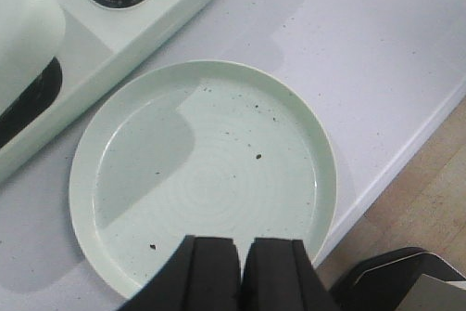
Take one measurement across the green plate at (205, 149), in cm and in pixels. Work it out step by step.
Real size: about 18.3 cm
Edges: (69, 197), (329, 145)
Size in the image = sqrt((329 - 69)^2 + (197 - 145)^2) = 265 px
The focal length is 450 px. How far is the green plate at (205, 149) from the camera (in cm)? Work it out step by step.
Distance from the camera = focal length * real size / size in the image = 450 * 18.3 / 265 = 31.1 cm
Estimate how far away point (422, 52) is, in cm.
36.7
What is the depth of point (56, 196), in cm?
32.8
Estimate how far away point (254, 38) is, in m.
0.369
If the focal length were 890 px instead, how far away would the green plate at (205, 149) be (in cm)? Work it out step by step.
Distance from the camera = focal length * real size / size in the image = 890 * 18.3 / 265 = 61.5 cm
